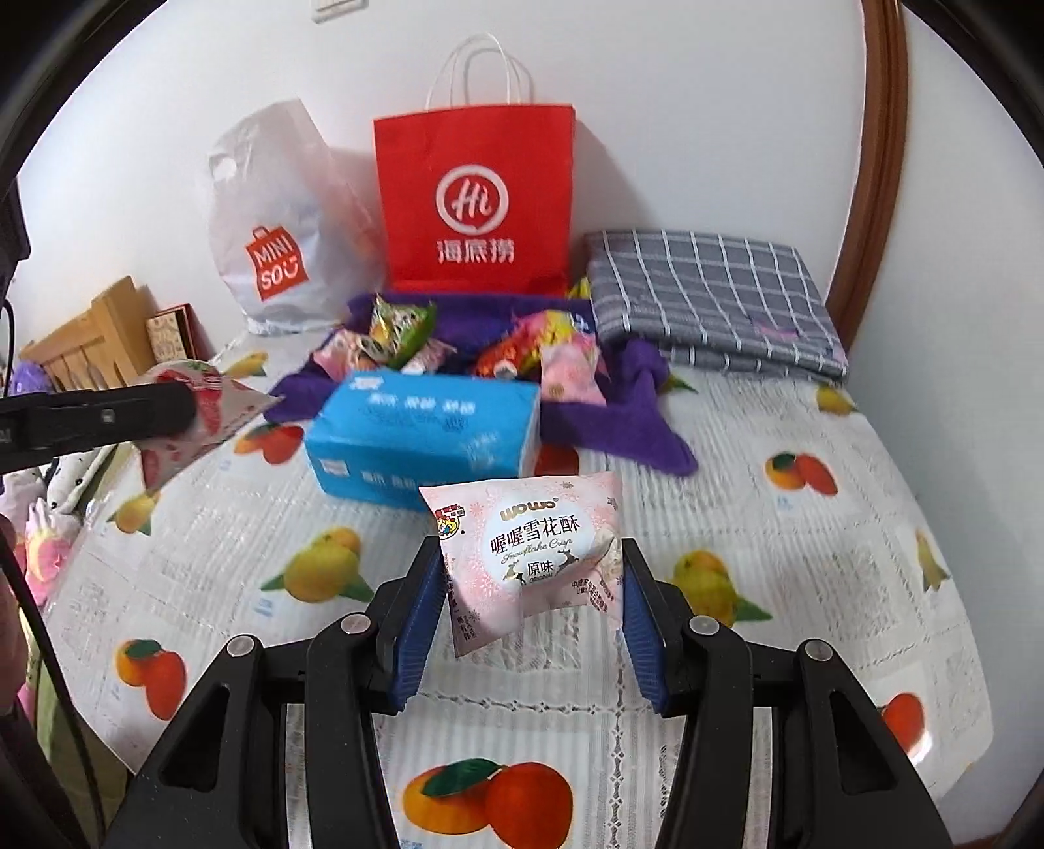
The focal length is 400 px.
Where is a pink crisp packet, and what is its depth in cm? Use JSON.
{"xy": [527, 546], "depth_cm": 10.2}
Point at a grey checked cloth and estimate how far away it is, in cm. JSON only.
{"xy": [719, 302], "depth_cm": 43.3}
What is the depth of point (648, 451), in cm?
30.1
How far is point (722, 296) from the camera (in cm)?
44.5
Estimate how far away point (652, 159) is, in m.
0.43
